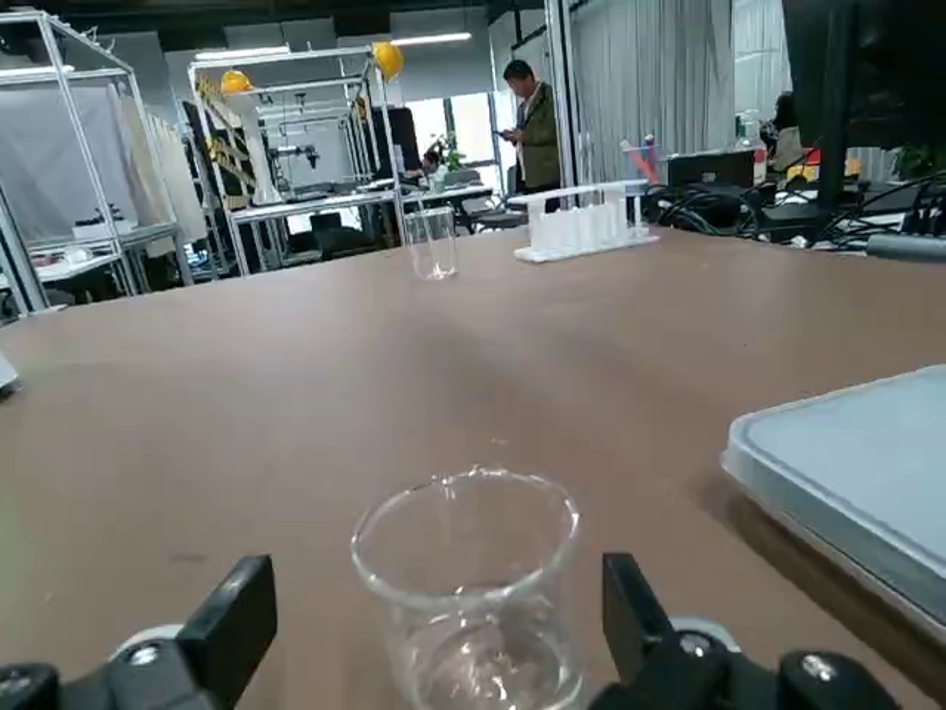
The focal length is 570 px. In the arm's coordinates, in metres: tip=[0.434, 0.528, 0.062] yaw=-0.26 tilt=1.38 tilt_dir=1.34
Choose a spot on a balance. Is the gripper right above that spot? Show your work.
Balance: pixel (865, 474)
Where the gripper would land: (449, 593)
Offset right in the image: about 0.144 m
Offset up in the image: about 0.047 m
Image right, in the arm's axes = (cos(yaw), sin(yaw)) = (cos(-0.26), sin(-0.26)) = (0.966, -0.257)
Image up, in the arm's axes = (-sin(yaw), cos(yaw)) = (0.257, 0.966)
Move = offset right * image right + offset up * image up = 0.144 * (0.966, -0.257) + 0.047 * (0.257, 0.966) = (0.151, 0.008) m
Target = tip + move = (0.434, 0.528) + (0.151, 0.008) = (0.585, 0.536) m
Distance to move = sqrt(0.151^2 + 0.008^2) = 0.151 m
Lined up (within 0.02 m)? 0.151 >= 0.02, so no
